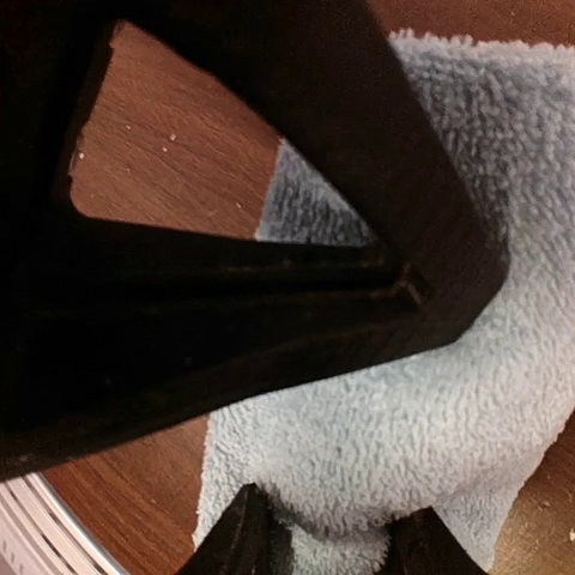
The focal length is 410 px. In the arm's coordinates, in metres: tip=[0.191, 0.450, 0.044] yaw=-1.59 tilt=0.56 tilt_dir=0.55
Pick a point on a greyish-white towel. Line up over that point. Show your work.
Greyish-white towel: at (544, 126)
Spot straight below the gripper: (328, 502)
Offset right in the image ≈ 0.049 m
Offset up in the image ≈ 0.081 m
Image right, in the arm's axes = (cos(yaw), sin(yaw)) = (cos(-1.59), sin(-1.59)) = (-0.019, -1.000)
Image up, in the arm's axes = (-sin(yaw), cos(yaw)) = (1.000, -0.019)
Move = offset right · image right + offset up · image up = 0.049 · (-0.019, -1.000) + 0.081 · (1.000, -0.019) = (0.080, -0.051) m
Target = tip + move = (0.191, 0.450) + (0.080, -0.051) = (0.271, 0.399) m
Length of the move = √(0.080² + (-0.051)²) = 0.095 m
Lined up before moving (within 0.02 m)? 0.095 ≥ 0.02, so no
